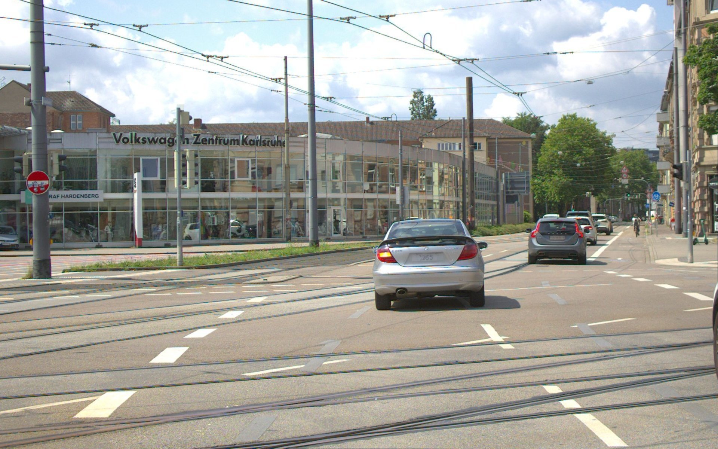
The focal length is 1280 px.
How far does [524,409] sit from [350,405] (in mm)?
1322

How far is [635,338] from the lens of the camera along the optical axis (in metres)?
14.7

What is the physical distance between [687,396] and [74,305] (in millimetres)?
14183

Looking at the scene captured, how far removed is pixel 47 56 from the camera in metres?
32.4

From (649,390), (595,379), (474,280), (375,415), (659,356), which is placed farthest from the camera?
(474,280)

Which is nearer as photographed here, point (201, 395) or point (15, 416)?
point (15, 416)

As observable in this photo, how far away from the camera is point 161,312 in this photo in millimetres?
20149

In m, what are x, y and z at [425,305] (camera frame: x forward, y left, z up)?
(19.54, -1.04, -1.30)

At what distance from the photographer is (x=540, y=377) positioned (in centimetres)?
1140

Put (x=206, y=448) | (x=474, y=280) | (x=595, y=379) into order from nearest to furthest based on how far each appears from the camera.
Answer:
(x=206, y=448)
(x=595, y=379)
(x=474, y=280)

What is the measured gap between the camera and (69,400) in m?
10.3

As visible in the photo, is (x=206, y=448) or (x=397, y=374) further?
(x=397, y=374)

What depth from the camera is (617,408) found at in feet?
31.1

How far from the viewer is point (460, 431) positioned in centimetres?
863

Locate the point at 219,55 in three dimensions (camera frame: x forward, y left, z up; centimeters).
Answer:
(3290, 352, 420)

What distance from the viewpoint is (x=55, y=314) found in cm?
2010

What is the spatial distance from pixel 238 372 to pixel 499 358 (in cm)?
276

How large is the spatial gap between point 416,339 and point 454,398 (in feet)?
16.3

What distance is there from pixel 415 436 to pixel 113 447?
1.96 m

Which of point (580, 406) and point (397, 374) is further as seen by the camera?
point (397, 374)

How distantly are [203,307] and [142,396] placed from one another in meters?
10.5

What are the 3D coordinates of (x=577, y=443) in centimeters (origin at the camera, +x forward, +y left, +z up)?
(803, -139, -139)

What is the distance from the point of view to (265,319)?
18.2 metres
